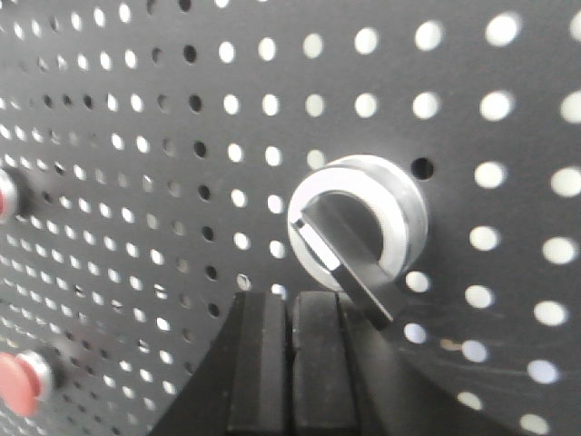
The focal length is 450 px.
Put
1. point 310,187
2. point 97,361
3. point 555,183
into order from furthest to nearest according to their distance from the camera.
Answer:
point 97,361
point 310,187
point 555,183

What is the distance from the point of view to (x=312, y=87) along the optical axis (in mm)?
133

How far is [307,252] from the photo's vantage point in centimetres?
13.0

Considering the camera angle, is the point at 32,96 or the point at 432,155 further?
the point at 32,96

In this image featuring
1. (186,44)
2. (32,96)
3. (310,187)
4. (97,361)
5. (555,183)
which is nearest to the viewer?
(555,183)

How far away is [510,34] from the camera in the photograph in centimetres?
10.1

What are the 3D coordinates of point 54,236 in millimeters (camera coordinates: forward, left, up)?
(238, 123, -17)

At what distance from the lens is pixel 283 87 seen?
0.139m

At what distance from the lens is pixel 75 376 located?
26.3 centimetres

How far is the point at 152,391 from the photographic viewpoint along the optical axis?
22.4 centimetres

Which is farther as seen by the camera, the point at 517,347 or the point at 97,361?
the point at 97,361

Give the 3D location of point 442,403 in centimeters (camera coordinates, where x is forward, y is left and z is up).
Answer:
(6.8, -2.3, -3.0)

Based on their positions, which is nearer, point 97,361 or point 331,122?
point 331,122

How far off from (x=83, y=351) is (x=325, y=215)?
0.199 m

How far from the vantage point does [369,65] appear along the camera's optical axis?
0.122 meters

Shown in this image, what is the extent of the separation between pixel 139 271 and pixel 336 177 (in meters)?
0.124

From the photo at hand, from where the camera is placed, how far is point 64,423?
28.7cm

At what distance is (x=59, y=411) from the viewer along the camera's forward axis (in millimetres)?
287

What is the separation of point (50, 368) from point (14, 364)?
1.9 cm

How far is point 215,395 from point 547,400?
9.0 cm

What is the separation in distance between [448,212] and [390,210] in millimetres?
17

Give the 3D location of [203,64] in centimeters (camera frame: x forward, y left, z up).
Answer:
(15.4, 2.9, 4.8)

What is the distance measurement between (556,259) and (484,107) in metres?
0.040
